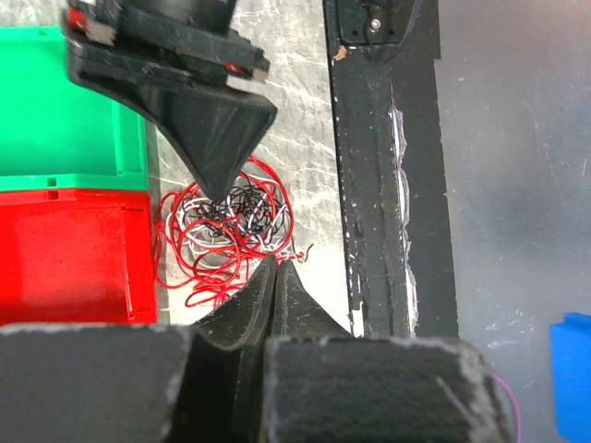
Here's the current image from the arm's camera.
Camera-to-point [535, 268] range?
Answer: 0.409 m
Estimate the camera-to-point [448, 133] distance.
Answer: 0.393 m
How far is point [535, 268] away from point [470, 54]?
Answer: 0.251 m
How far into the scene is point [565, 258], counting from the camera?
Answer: 0.413 m
